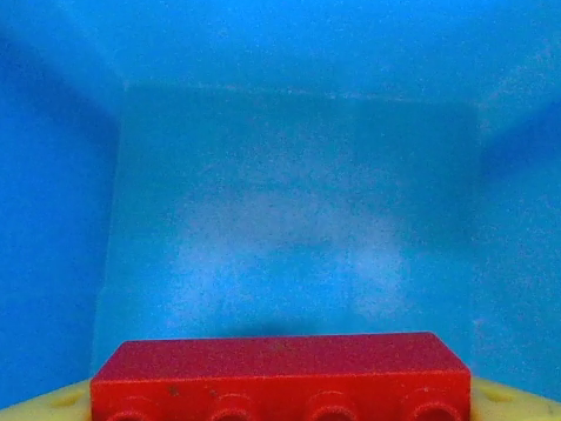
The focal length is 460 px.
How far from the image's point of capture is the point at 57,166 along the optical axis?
126 mm

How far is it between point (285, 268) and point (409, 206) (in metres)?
0.05

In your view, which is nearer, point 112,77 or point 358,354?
point 358,354

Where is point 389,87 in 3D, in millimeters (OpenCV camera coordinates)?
(37, -42, 157)

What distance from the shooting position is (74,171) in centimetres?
13.6

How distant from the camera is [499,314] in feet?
0.46

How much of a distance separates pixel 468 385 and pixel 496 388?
0.01m

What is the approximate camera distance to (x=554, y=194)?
0.12 meters

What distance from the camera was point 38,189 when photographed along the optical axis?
0.12 meters

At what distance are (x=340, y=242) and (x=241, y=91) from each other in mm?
64

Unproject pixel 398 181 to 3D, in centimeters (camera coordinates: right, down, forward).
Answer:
(4.0, -1.0, 15.9)

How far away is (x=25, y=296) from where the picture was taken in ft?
0.38

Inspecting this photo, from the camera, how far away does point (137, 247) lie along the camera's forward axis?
0.16m

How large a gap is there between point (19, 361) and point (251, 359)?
7.2cm

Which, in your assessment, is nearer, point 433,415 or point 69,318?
point 433,415

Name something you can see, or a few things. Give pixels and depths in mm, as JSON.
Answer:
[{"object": "red lego", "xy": [281, 415], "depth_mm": 71}]

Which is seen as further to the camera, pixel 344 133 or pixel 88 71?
pixel 344 133

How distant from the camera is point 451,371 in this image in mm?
73
